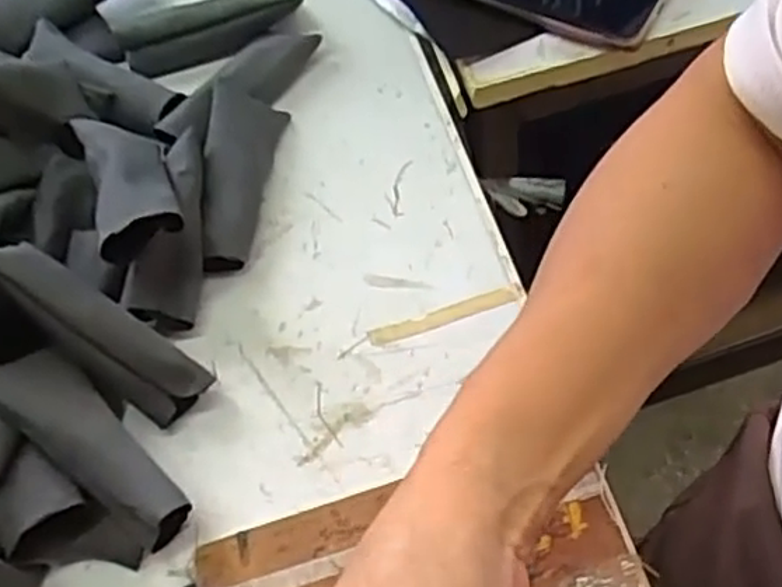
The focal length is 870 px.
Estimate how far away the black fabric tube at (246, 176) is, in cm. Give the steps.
Edges: (241, 88), (209, 272)
True span ≈ 9.9 cm
Span in the image = √((241 − 209)² + (272 − 88)²) = 187 px
Distance = focal length × true span ÷ span in the image = 870 × 9.9 ÷ 187 = 46.1 cm
